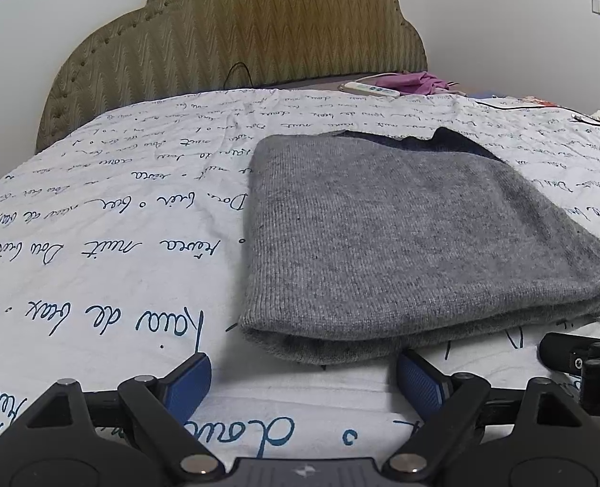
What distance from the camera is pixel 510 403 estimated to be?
0.258 feet

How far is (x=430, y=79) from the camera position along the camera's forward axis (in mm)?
993

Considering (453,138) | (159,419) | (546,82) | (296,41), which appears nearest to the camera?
(159,419)

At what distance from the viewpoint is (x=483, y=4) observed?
4.977 feet

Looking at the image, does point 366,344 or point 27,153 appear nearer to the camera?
point 366,344

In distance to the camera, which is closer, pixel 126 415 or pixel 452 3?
pixel 126 415

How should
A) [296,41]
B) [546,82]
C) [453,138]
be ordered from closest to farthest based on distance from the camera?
1. [453,138]
2. [296,41]
3. [546,82]

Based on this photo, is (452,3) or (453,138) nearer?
(453,138)

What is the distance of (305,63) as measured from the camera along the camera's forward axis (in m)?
1.270

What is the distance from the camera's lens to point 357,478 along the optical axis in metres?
0.053

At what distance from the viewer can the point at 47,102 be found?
70.2 centimetres

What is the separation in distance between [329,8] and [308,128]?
1.138 m

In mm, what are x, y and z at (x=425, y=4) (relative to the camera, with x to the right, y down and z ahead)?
(760, -1499, 1736)

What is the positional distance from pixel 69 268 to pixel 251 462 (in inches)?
7.88

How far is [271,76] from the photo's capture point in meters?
1.184

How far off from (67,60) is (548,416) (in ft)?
3.498

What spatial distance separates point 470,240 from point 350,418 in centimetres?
9.6

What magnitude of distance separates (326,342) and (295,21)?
135.4 centimetres

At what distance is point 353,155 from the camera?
0.748ft

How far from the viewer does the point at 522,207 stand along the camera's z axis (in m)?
0.165

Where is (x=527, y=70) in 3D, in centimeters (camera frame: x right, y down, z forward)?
(128.3, -102.5, 154.7)

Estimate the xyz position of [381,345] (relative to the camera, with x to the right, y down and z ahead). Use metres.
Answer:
(0.031, 0.038, 0.127)

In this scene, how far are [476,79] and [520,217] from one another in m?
2.115
